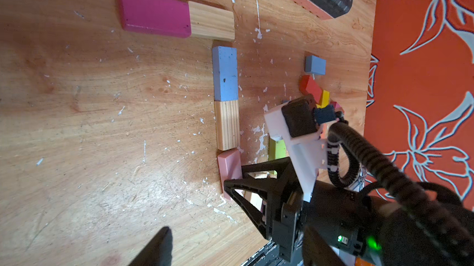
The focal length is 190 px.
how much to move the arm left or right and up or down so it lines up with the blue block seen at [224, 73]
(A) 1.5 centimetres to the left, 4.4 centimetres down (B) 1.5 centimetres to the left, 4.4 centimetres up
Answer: (B)
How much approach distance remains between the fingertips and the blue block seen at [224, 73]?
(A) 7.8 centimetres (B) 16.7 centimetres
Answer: (B)
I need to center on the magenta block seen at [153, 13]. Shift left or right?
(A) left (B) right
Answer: (A)
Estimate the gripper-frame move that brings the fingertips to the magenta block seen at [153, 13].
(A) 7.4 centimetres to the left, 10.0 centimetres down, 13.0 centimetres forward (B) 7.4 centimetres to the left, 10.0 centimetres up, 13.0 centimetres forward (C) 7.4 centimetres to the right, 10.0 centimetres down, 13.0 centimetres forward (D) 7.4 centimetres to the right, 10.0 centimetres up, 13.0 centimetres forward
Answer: (B)
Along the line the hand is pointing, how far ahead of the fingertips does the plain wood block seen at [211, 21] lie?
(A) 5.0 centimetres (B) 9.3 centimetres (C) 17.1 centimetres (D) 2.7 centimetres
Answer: (C)
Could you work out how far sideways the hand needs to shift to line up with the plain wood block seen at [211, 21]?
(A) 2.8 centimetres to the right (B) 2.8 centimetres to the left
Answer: (B)
